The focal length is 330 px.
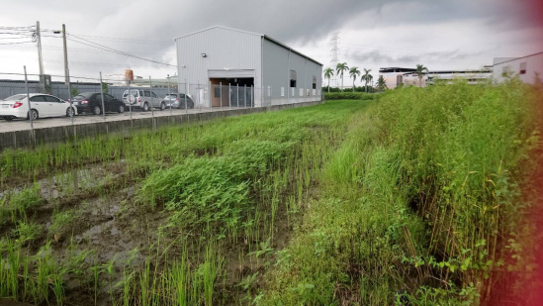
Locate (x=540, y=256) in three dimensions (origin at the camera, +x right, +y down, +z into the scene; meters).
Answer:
(0.91, 0.35, 1.15)

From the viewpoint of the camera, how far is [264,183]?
5.73 metres

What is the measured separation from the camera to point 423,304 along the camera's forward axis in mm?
2384

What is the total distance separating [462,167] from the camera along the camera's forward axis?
8.42 feet

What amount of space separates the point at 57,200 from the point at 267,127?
8127 mm

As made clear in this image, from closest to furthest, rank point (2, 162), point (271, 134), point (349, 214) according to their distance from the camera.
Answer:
point (349, 214) → point (2, 162) → point (271, 134)

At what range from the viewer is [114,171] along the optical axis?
6.59m

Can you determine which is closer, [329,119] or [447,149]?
[447,149]

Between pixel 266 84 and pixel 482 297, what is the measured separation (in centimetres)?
2605

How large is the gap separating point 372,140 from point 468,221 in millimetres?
5332

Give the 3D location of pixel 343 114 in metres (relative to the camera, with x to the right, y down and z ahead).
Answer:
(4.20, -2.26, 19.30)

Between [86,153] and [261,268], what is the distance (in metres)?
6.80

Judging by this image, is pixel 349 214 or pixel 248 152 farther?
pixel 248 152

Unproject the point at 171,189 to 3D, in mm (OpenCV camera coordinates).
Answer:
(-1525, 556, 4950)

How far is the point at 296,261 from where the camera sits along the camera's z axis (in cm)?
286

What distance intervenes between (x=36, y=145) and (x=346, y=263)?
9.26 metres

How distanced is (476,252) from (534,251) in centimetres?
123

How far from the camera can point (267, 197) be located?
5095 mm

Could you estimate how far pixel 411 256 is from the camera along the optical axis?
300 cm

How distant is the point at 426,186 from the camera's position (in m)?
4.13

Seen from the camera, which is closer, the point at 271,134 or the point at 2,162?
the point at 2,162

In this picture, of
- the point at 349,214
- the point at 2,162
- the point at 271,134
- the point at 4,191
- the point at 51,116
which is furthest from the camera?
the point at 51,116

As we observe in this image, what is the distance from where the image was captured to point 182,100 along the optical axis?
2402 centimetres
